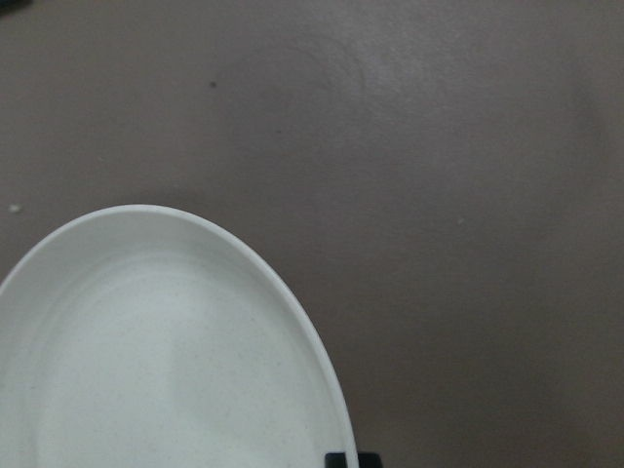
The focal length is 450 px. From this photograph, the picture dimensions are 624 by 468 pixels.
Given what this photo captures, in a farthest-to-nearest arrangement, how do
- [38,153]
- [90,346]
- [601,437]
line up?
1. [38,153]
2. [90,346]
3. [601,437]

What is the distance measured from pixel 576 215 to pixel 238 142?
0.510 ft

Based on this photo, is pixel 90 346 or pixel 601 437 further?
pixel 90 346

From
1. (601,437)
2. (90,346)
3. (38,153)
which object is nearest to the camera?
(601,437)

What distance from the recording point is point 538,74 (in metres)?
0.201

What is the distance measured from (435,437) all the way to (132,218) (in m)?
0.163

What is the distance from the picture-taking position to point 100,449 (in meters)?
0.202

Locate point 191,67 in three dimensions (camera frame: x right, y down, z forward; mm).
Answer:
(-62, -84, 230)

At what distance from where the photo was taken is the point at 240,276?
0.652 ft

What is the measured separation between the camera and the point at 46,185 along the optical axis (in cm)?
23.6

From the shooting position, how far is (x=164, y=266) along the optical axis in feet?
0.678

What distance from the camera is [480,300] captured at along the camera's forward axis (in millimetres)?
194

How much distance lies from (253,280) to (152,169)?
80 millimetres

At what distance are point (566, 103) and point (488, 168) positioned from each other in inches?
1.69

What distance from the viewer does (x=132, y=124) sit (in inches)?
9.12

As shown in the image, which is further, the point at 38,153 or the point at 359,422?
the point at 38,153

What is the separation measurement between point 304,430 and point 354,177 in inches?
4.45

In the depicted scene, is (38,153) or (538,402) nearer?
(538,402)

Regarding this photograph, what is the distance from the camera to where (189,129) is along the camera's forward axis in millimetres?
226

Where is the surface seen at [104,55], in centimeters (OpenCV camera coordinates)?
(-11.2, -9.5, 24.1)

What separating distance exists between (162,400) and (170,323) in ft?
0.110

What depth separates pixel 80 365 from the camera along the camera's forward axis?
0.693 feet

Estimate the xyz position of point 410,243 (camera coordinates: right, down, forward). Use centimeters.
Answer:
(4.4, 0.5, 20.4)
